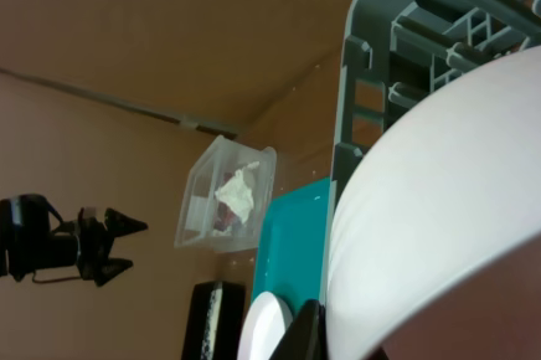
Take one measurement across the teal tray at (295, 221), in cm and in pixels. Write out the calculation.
Real span ~ 15.8 cm
Edge pixels: (284, 300), (298, 188)
Apparent span = sqrt((298 - 284)**2 + (300 - 188)**2) = 113 px
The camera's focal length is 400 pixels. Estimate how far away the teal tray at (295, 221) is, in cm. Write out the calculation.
Distance = focal length * real span / apparent span = 400 * 15.8 / 113 = 55.9 cm
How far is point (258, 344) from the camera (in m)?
0.594
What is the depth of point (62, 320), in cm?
100.2
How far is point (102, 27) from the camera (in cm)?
67.8
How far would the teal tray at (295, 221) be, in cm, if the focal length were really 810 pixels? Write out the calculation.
Distance = focal length * real span / apparent span = 810 * 15.8 / 113 = 113.3 cm
